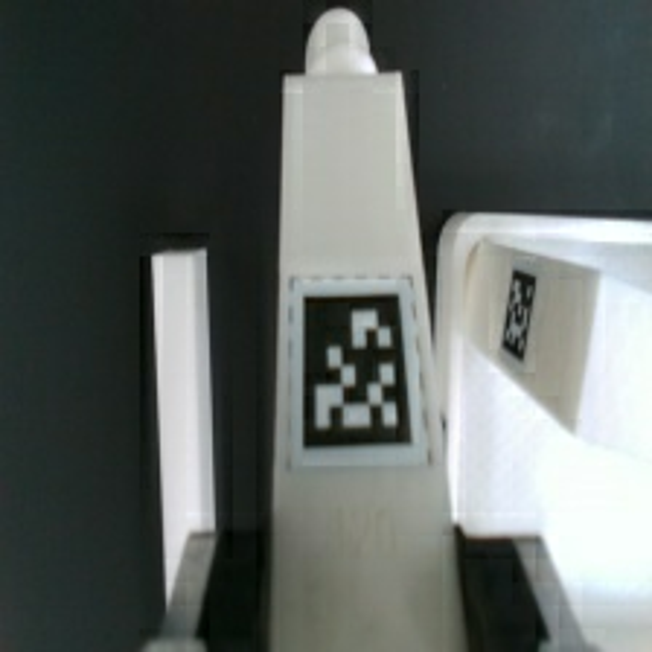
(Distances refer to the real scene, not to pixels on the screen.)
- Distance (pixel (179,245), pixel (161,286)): 2.6cm
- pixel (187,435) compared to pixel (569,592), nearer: pixel (187,435)
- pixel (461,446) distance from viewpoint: 27.7cm
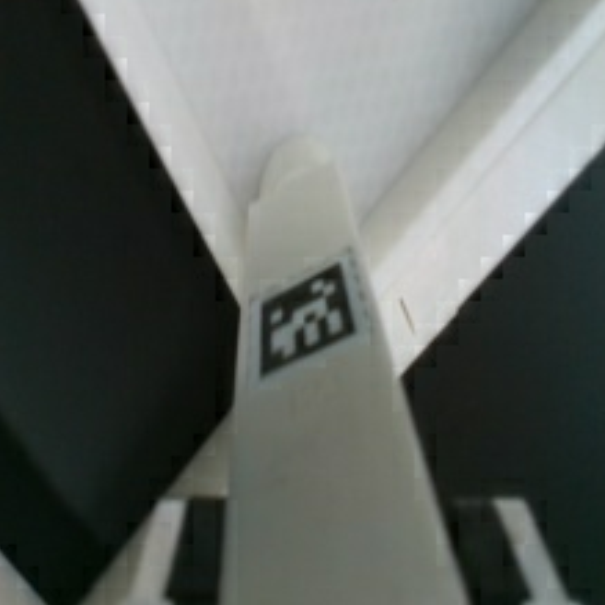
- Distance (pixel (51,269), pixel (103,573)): 9.0cm
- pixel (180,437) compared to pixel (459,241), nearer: pixel (459,241)
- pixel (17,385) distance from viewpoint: 18.5cm
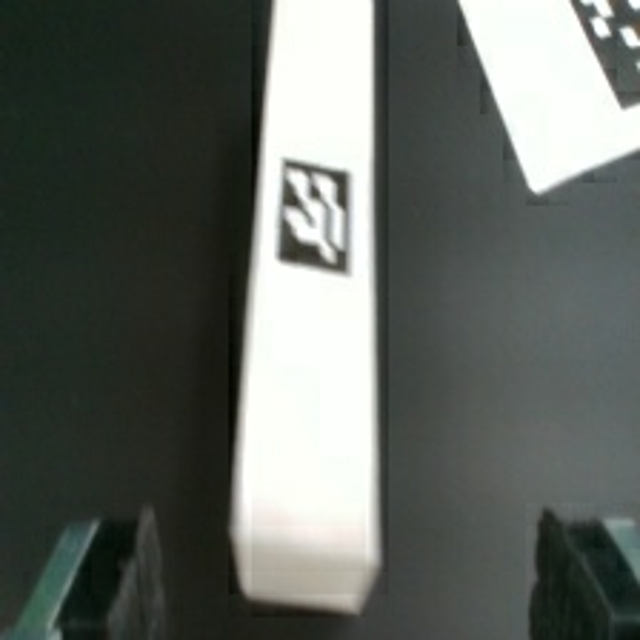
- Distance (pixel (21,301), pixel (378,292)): 11.2cm
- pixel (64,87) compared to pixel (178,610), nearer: pixel (178,610)
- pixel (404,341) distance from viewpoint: 14.6cm
